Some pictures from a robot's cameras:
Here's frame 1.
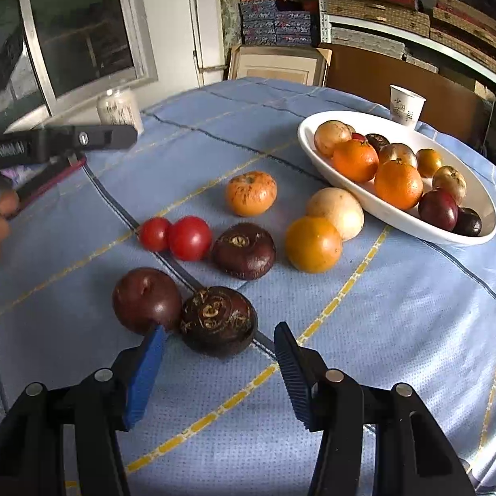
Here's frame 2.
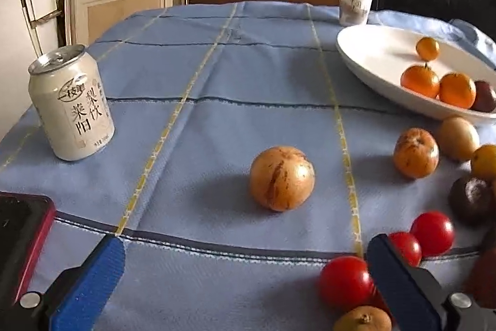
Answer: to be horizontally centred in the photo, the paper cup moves left.
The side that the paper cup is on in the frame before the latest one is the right.
